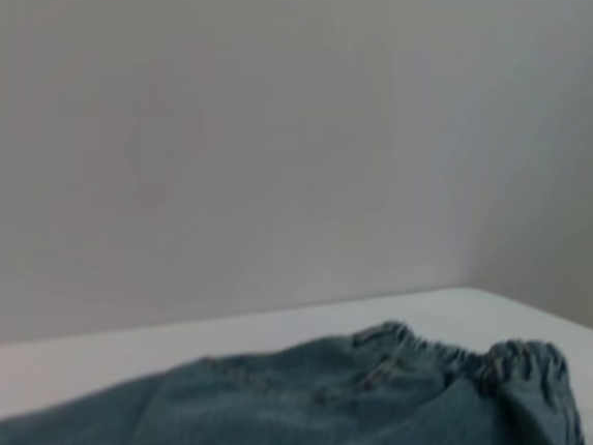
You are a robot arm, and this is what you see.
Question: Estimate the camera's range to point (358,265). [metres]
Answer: 0.595 m, roughly.

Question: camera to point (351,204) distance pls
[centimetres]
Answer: Around 56.8 cm.

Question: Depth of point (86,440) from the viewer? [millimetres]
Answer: 297 mm, roughly.

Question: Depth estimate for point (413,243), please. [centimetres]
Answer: 63.6 cm.

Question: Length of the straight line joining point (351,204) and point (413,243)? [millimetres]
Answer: Best guess: 104 mm.

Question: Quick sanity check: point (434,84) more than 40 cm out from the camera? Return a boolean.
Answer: True

